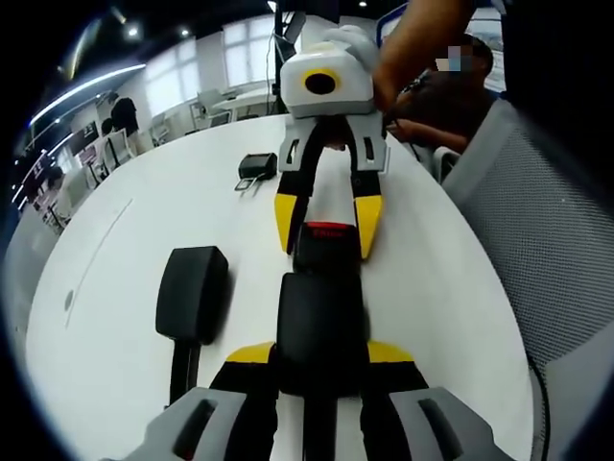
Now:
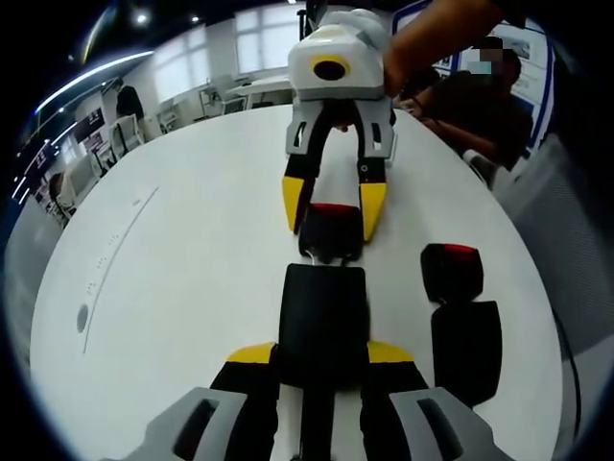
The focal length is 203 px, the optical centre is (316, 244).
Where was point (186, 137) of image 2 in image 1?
[163, 152]
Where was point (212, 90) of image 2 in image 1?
[201, 104]
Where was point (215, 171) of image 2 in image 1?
[174, 180]
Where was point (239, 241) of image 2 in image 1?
[172, 230]
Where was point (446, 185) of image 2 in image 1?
hidden
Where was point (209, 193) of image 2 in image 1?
[165, 198]
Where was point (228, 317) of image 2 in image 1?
[152, 282]
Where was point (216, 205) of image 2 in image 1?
[166, 206]
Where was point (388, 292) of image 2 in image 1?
[262, 264]
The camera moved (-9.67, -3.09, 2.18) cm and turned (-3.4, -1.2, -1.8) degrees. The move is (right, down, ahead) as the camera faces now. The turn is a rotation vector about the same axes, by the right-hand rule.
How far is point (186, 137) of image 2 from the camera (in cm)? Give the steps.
Same point in image 1: (163, 152)
Lens distortion: too large to triangulate
Depth by eye ≈ 42.7 cm
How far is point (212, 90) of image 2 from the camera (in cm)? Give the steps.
Same point in image 1: (201, 104)
Lens distortion: too large to triangulate
Depth by eye ≈ 261.8 cm
